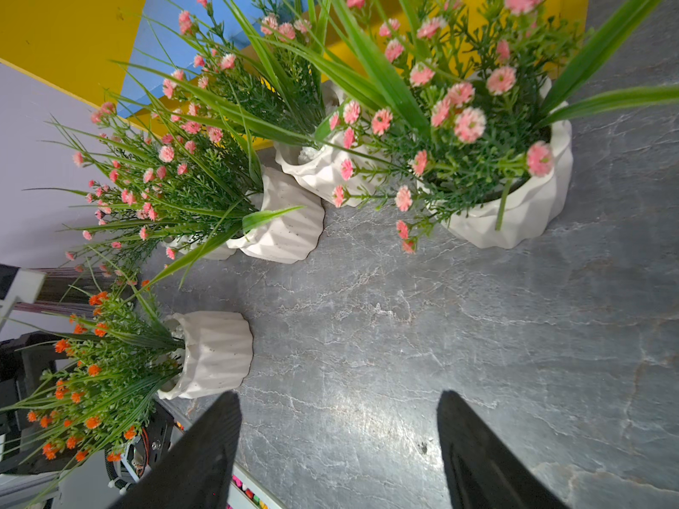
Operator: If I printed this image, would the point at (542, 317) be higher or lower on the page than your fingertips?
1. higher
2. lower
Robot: 1.
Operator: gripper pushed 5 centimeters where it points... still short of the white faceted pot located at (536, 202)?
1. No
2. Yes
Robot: 2.
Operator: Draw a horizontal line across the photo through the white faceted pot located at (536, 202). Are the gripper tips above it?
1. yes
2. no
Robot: 2.
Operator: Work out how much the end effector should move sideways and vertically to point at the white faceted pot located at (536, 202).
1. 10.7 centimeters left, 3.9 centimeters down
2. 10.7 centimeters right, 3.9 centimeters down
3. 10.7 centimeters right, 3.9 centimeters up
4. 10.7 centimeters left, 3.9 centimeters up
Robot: 3.
